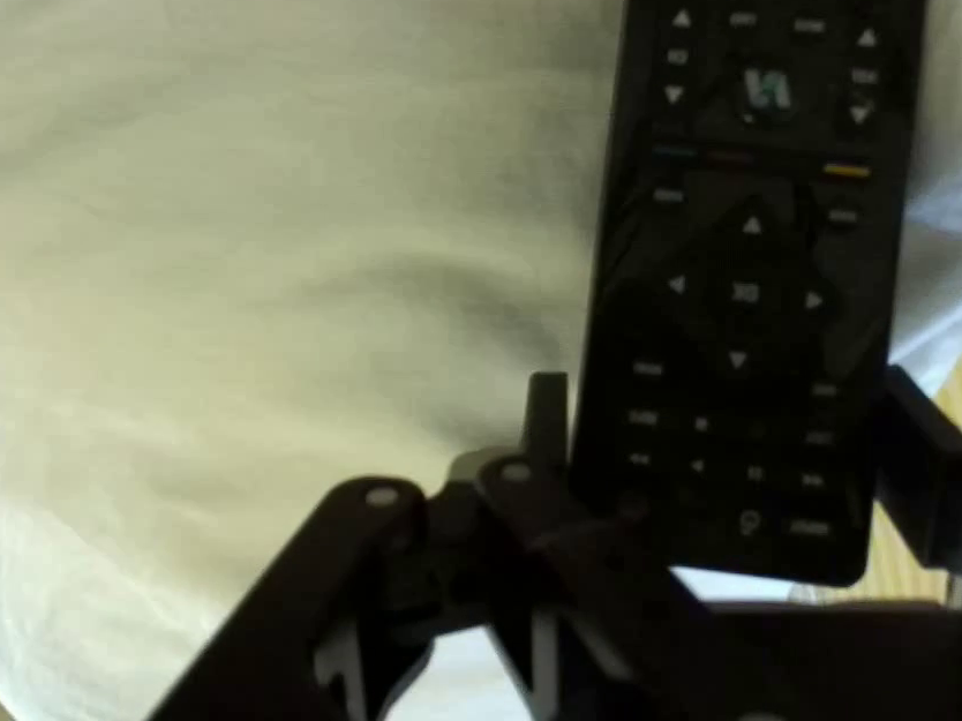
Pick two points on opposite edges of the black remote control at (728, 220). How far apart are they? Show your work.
True size ≈ 5.1 cm
Edges: (602, 206), (899, 239)
Apparent size = sqrt((899 - 602)^2 + (239 - 206)^2) = 299 px
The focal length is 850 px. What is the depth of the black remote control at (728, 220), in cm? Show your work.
Distance = focal length * true size / apparent size = 850 * 5.1 / 299 = 14.5 cm
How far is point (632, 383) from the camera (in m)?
0.147
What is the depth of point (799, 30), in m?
0.147
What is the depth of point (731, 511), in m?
0.144
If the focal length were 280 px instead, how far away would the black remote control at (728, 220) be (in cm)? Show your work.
Distance = focal length * true size / apparent size = 280 * 5.1 / 299 = 4.8 cm
